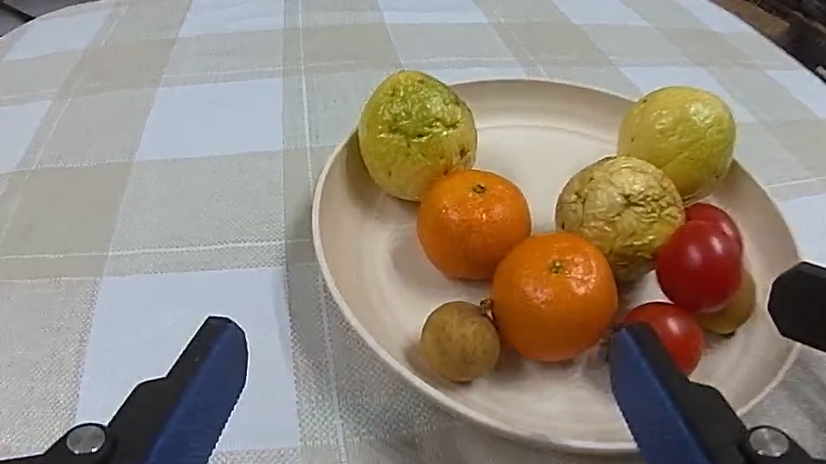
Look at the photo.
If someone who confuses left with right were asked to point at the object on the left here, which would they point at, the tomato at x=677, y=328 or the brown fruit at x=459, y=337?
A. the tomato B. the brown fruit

A.

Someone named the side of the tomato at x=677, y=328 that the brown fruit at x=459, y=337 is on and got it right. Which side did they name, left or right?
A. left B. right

A.

